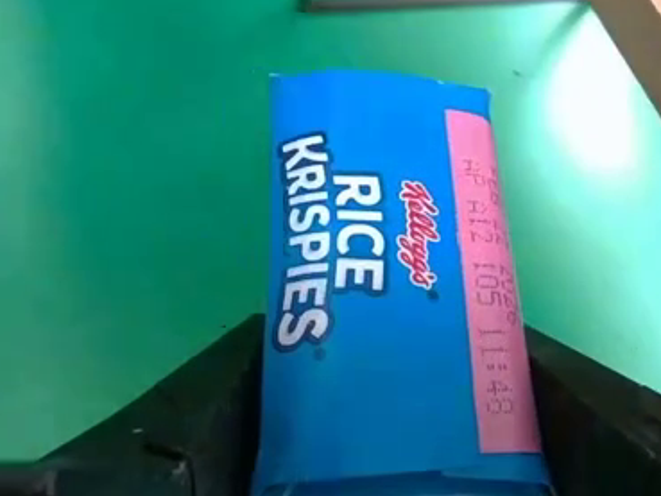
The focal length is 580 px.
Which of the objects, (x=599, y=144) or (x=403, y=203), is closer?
(x=403, y=203)

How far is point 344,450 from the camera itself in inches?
2.90

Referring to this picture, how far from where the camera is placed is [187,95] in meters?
0.256

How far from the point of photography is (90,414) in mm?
191

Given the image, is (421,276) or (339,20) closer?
(421,276)

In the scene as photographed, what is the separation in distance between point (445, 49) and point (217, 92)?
0.416ft

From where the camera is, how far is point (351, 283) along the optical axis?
0.082m

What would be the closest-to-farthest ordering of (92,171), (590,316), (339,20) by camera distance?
(92,171)
(590,316)
(339,20)

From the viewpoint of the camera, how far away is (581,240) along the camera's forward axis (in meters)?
0.273

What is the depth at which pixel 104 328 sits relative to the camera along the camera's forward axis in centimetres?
20.5

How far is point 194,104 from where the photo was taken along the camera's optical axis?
0.256 meters

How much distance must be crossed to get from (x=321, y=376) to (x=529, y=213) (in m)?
0.219

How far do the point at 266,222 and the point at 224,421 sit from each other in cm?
17.0

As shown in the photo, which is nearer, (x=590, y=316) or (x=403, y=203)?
(x=403, y=203)

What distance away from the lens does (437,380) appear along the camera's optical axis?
7.9 centimetres

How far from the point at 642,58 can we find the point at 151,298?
171 mm

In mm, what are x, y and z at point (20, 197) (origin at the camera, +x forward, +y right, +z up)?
(218, -116, 19)

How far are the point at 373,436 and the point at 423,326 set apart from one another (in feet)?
0.054

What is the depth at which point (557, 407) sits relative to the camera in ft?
0.254

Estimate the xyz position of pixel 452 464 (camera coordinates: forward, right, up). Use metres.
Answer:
(0.074, 0.016, -0.028)

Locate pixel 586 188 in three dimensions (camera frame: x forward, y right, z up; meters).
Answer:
(0.289, 0.128, 0.030)

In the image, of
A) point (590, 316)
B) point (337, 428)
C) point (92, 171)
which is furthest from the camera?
point (590, 316)
